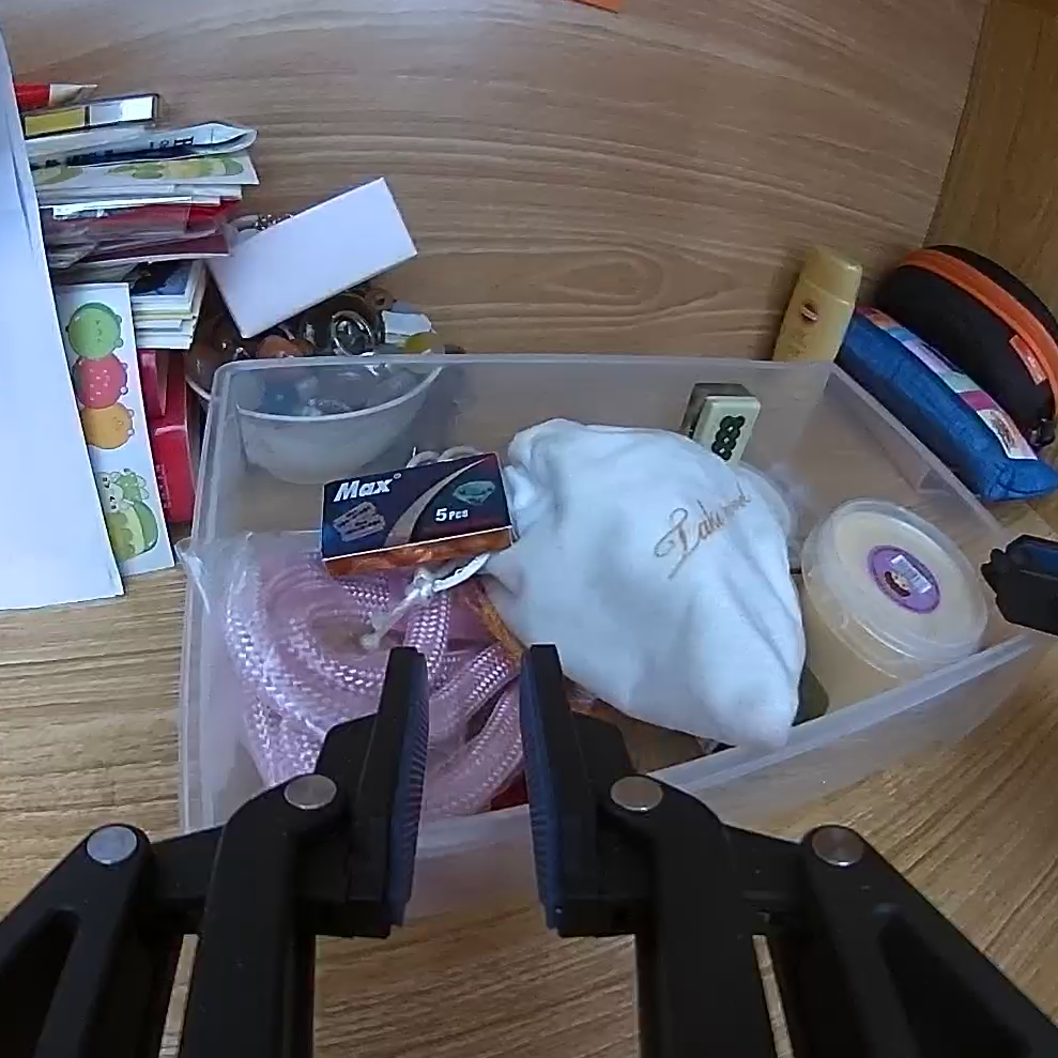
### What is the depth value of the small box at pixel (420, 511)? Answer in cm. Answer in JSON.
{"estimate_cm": 15.8}

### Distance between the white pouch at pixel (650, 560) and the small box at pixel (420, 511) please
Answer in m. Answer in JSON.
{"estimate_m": 0.056}

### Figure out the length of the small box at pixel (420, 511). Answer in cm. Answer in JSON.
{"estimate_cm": 4.6}

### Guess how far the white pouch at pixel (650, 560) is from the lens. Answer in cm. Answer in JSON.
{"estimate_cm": 13.4}

